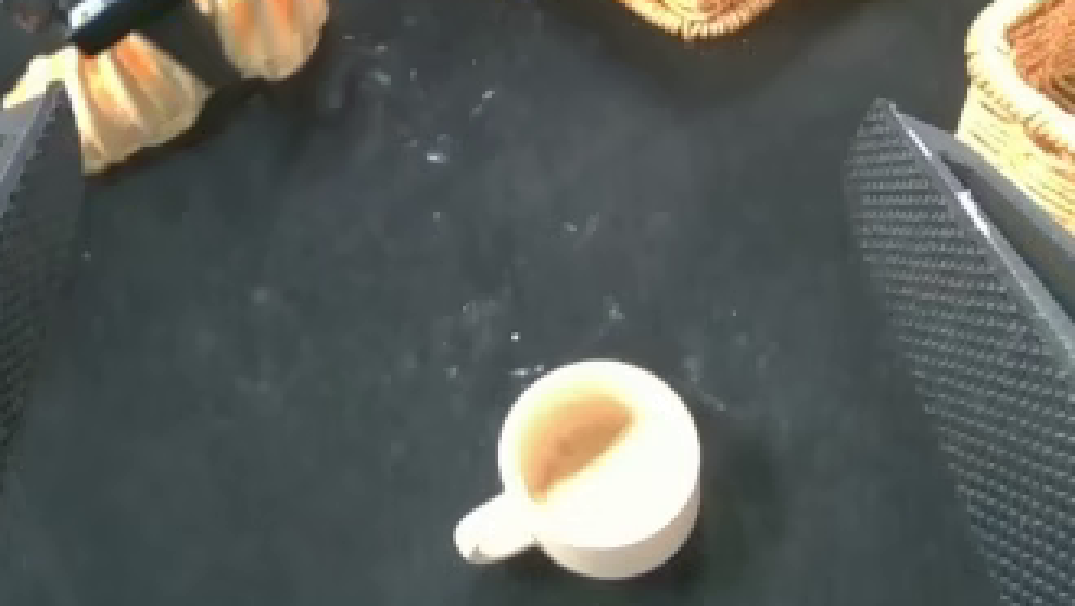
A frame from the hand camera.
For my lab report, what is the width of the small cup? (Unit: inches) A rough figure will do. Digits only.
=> 2
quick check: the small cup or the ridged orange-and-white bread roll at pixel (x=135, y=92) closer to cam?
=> small cup
